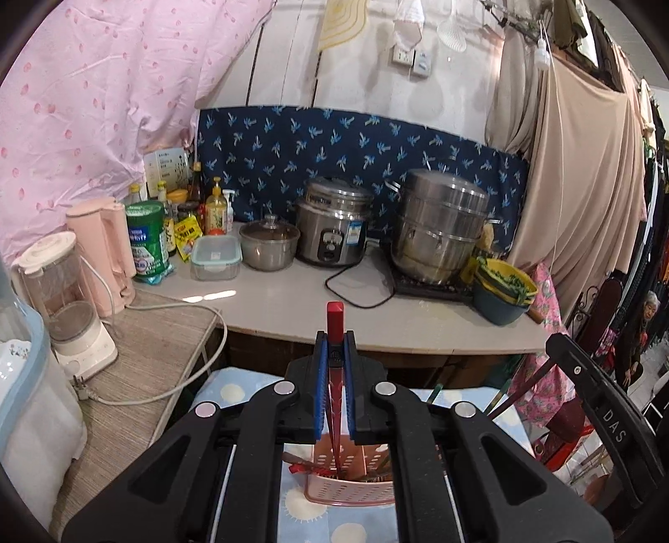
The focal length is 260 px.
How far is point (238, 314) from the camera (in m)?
0.563
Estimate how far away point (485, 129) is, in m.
0.927
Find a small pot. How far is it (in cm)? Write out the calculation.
Pixel: (268, 240)
Edges: (269, 214), (269, 271)
Size in pixels = 271 - 214 = 57 px
True size ≈ 16.8 cm
Distance from the camera = focal length * true size / size in pixels = 260 * 16.8 / 57 = 76.6 cm
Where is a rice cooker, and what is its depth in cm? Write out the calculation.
Pixel: (335, 210)
Edges: (297, 217), (367, 227)
Size in pixels = sqrt((367 - 297)^2 + (227 - 217)^2) = 71 px
True size ≈ 22.0 cm
Distance from the camera = focal length * true size / size in pixels = 260 * 22.0 / 71 = 80.6 cm
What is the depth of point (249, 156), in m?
0.917
